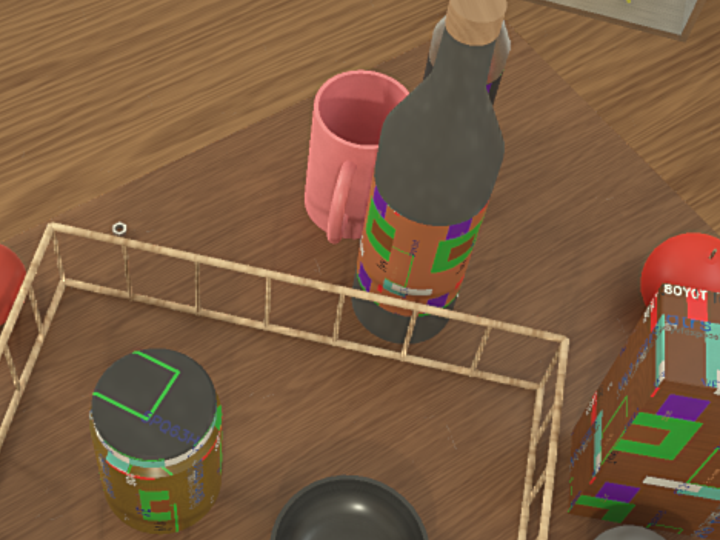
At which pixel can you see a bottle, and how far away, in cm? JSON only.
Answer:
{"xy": [433, 176], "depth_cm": 67.6}

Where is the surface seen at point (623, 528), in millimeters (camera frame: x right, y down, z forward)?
(165, 162, 722)

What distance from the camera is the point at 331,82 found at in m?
0.820

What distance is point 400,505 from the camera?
29.30 inches

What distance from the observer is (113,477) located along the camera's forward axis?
0.676 meters

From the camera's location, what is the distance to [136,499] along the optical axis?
2.255ft

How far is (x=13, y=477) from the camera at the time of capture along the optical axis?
0.751 m

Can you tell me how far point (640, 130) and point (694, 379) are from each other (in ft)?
4.906

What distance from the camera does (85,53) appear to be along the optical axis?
2.010 meters

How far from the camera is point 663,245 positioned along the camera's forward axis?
0.843 meters

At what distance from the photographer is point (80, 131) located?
191.6 cm

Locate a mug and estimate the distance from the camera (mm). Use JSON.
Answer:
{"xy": [339, 160], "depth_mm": 807}

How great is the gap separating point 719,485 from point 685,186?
1.347 m

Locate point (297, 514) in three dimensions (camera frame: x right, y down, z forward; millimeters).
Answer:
(-40, 158, 742)
